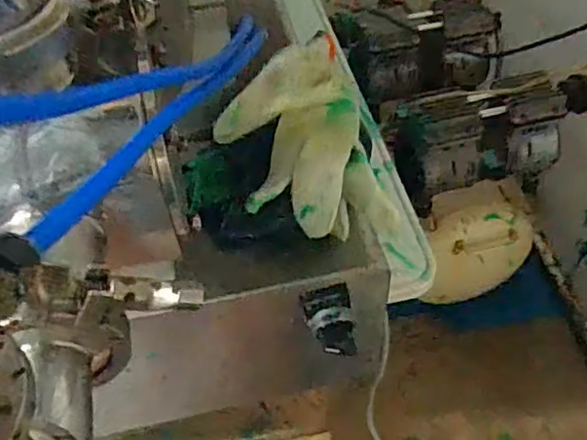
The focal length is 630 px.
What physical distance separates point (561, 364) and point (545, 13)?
687 millimetres

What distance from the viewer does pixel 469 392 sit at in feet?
4.154

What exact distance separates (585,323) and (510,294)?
6.39 inches

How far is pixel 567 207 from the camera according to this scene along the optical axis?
4.264ft

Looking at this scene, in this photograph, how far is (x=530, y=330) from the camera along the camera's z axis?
1.333 metres

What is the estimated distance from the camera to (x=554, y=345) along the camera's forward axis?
4.275 feet

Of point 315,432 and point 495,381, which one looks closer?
point 315,432

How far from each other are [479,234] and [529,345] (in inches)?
12.73

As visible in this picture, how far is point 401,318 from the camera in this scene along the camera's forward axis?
4.511 ft

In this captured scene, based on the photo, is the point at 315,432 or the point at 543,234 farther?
the point at 543,234

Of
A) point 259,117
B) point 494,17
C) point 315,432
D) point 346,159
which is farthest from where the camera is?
point 494,17

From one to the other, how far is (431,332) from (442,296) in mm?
127

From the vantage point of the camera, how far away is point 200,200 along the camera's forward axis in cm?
39.7

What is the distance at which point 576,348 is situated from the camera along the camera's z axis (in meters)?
1.294

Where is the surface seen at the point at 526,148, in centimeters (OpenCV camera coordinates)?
(39.2, -12.0, 105.9)

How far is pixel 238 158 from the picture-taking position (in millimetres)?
403

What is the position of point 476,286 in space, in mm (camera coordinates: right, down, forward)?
(362, 132, 1243)

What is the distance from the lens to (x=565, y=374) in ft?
4.143

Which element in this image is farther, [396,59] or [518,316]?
[518,316]

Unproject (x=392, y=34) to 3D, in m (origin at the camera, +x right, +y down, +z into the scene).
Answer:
(0.190, -0.355, 1.204)

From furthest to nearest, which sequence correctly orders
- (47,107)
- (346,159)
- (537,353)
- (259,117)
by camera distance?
(537,353) → (259,117) → (346,159) → (47,107)

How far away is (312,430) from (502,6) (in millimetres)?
830

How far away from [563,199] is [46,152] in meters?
1.249
